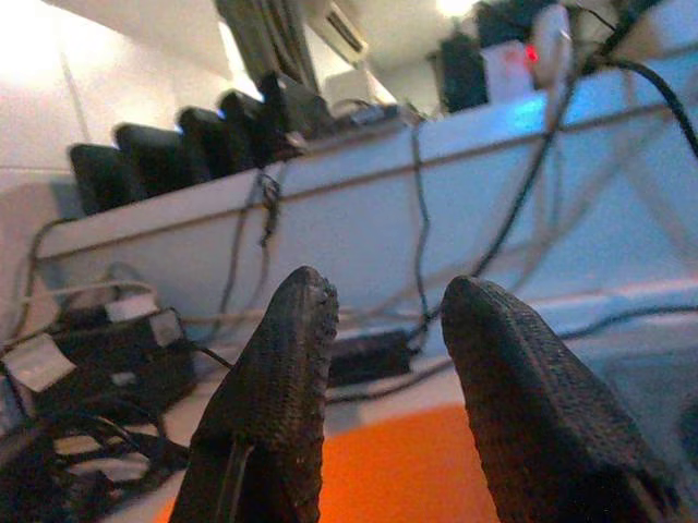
How far does the power strip seen at column 371, row 359 lie from the point of view of this shot?
(A) 44 cm
(B) 9 cm
(C) 26 cm
(D) 15 cm
(A) 44 cm
Work out how far the point at column 668, row 274 is from the camera's viewpoint.
(A) 79 cm
(B) 40 cm
(C) 153 cm
(B) 40 cm
Which of the point at column 600, row 171 and the point at column 117, row 17 is at the greater distance from the camera?
(A) the point at column 117, row 17
(B) the point at column 600, row 171
(A) the point at column 117, row 17
I'm trying to tell which is farther from the camera, the point at column 593, row 343 or the point at column 235, row 422.
(A) the point at column 593, row 343
(B) the point at column 235, row 422
(A) the point at column 593, row 343
